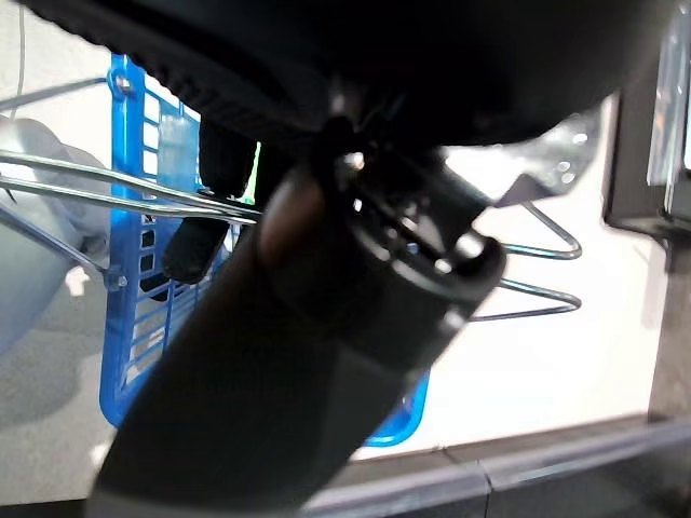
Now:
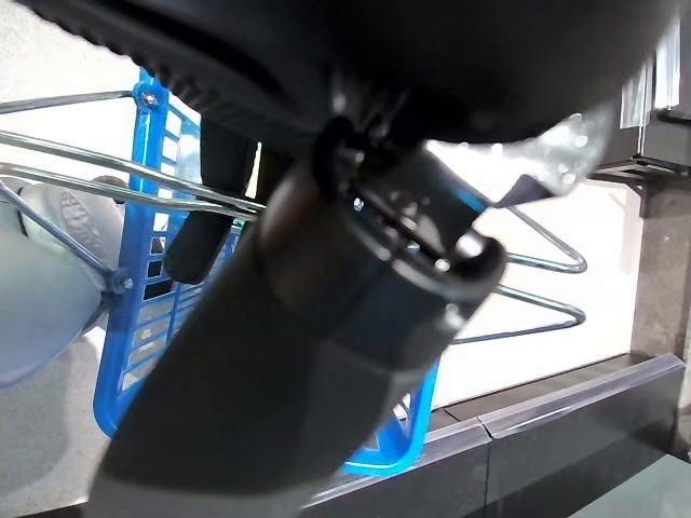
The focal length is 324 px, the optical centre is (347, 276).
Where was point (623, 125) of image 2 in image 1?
[650, 176]
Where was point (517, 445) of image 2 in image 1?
[518, 499]
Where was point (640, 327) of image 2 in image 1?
[660, 387]
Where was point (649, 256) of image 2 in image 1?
[673, 312]
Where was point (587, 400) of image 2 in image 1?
[598, 459]
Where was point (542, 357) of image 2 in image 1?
[553, 407]
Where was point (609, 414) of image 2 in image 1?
[621, 477]
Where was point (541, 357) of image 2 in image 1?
[552, 407]
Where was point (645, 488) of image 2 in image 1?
out of view
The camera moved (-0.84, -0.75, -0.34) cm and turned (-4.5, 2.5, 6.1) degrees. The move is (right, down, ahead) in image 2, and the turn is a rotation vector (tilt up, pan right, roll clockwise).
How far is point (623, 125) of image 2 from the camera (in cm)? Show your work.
Same point in image 1: (650, 176)
Lens distortion: small
Without the rotation = (650, 176) rotated by (4.5, -2.5, -6.1) degrees = (620, 121)
Parallax in y = 121 - 125 = -4 px, too small to triangulate
Estimated depth ~ 75.3 cm
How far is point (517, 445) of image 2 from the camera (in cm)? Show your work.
Same point in image 1: (518, 499)
Lens distortion: small
Without the rotation = (518, 499) rotated by (4.5, -2.5, -6.1) degrees = (513, 442)
Parallax in x = 513 - 517 = -4 px, too small to triangulate
Estimated depth ~ 65.7 cm
